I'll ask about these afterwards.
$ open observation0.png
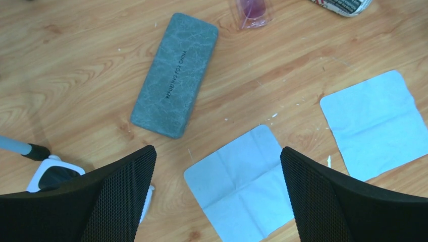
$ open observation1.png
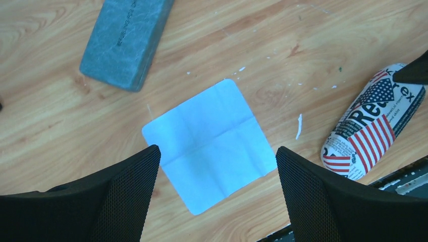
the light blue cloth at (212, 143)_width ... 14 cm
